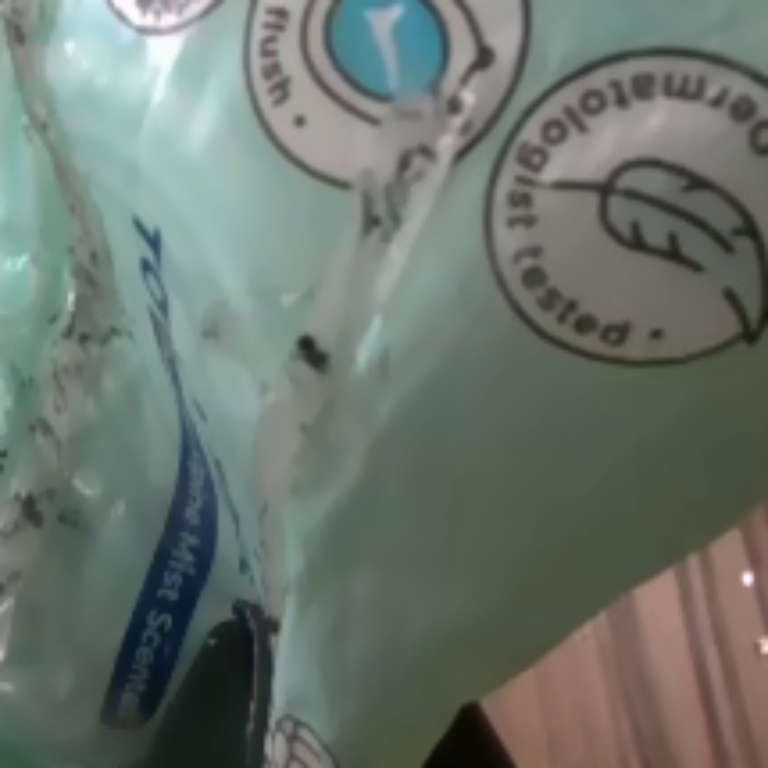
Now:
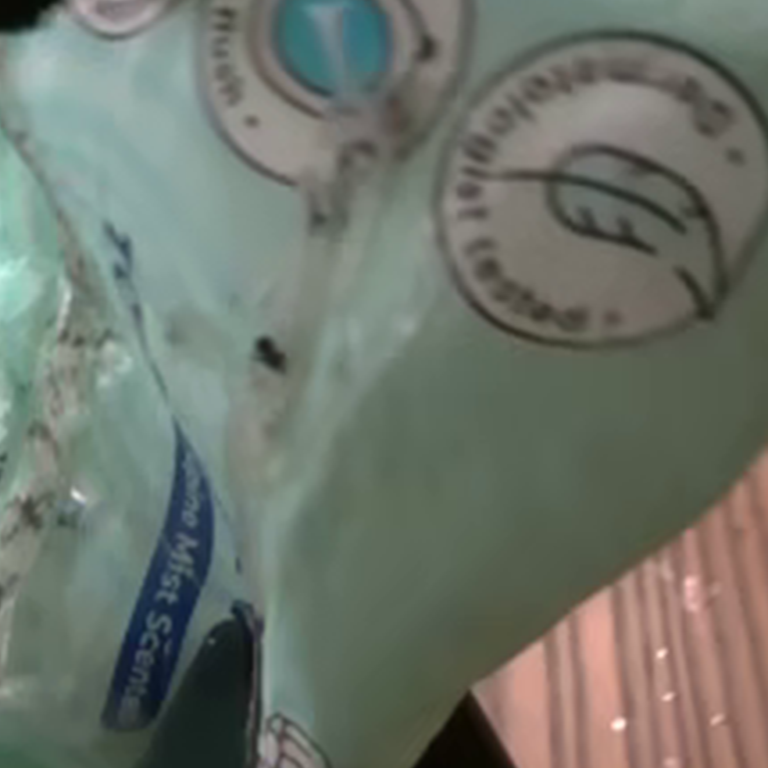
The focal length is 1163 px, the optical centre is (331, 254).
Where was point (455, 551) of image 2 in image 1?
moved
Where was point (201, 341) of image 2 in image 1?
moved
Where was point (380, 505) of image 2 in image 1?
moved
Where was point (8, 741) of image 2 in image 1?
moved
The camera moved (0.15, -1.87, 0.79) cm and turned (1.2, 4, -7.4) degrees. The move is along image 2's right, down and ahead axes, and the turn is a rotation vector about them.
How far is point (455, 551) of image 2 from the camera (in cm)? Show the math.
Match in image 1: it moved, so can't triangulate
Depth ~ 6.5 cm
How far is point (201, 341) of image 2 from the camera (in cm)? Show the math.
Match in image 1: it moved, so can't triangulate
Depth ~ 7.5 cm
